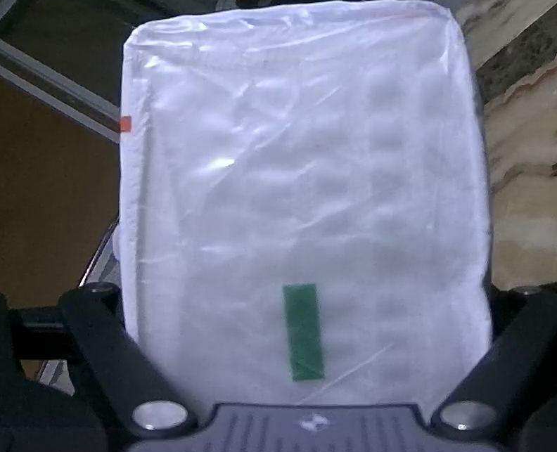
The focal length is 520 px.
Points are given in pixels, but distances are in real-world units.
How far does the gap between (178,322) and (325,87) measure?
5.0cm

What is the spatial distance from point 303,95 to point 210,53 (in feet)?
0.065

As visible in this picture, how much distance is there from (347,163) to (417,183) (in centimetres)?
1.3

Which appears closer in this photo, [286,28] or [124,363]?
[124,363]

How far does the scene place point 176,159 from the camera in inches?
3.72

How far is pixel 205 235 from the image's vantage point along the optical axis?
3.67 inches

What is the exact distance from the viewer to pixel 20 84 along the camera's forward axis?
8.594ft

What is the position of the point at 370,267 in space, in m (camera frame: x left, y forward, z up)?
(-0.016, 0.091, -0.007)

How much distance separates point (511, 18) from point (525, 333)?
0.795 metres

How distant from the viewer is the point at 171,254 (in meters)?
0.093

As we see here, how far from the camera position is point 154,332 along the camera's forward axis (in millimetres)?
92

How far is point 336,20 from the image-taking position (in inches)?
3.77

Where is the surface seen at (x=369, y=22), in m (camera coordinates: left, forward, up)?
(-0.017, 0.095, 0.039)

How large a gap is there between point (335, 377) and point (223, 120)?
0.166ft

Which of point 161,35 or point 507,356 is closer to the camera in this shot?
point 507,356

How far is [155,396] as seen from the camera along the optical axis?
6.8cm

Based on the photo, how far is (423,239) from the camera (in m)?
0.091

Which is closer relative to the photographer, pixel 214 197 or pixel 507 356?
pixel 507 356

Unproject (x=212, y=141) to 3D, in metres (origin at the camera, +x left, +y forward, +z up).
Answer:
(0.012, 0.094, 0.015)

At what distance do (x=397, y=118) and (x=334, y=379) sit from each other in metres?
0.049

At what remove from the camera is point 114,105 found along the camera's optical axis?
2.779 meters
